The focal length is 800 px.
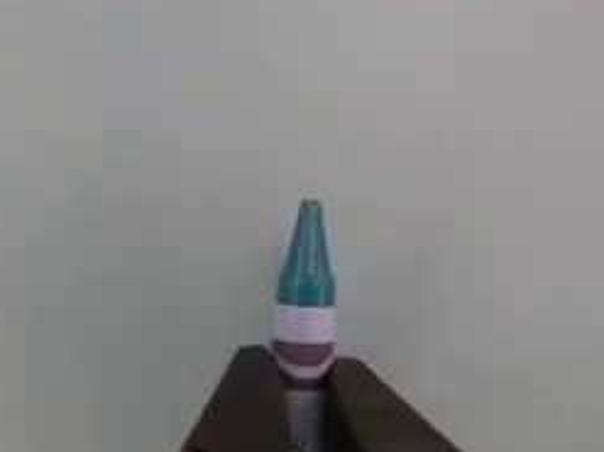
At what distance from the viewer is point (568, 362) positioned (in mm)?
127

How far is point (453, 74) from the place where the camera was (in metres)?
0.13

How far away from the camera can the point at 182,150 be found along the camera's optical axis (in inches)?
4.97

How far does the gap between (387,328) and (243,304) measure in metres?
0.02

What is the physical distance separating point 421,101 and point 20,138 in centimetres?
6.4

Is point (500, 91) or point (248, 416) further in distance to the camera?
point (500, 91)

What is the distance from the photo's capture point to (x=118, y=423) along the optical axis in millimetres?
124

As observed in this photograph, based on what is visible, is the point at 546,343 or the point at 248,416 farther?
the point at 546,343

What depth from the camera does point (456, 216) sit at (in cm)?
12.8

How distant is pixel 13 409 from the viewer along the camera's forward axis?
123 millimetres

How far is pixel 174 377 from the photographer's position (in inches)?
4.92

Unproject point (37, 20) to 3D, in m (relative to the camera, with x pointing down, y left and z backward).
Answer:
(-0.033, 0.043, -0.126)

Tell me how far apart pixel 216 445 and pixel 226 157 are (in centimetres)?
6.0

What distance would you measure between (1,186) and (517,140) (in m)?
0.08

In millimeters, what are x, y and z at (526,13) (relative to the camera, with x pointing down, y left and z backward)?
(-33, -35, -129)

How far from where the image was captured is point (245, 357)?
0.10 meters

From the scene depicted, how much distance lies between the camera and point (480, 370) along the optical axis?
0.13 meters

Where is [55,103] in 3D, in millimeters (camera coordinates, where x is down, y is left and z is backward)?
(-20, 40, -125)

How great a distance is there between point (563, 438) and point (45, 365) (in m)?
0.08

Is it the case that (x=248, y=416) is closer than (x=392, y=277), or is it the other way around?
(x=248, y=416)

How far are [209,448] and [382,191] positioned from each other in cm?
6.3
